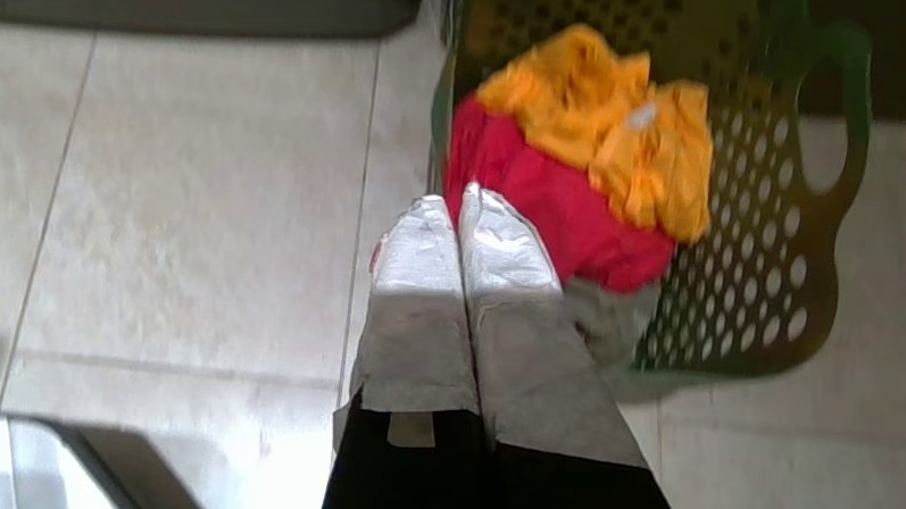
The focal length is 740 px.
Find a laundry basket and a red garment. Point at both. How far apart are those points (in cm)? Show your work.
Laundry basket: pixel (755, 288), depth ≈ 59.6 cm
Red garment: pixel (574, 219), depth ≈ 67.2 cm
Offset in the image plane ≈ 14.2 cm
Depth offset = 67.2 - 59.6 = 7.6 cm
Distance = √(offset in the image plane² + depth offset²) = √(14.2² + 7.6²) = 16.1 cm
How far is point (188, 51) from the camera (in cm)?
88.0
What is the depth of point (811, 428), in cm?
78.2
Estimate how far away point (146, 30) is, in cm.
86.7
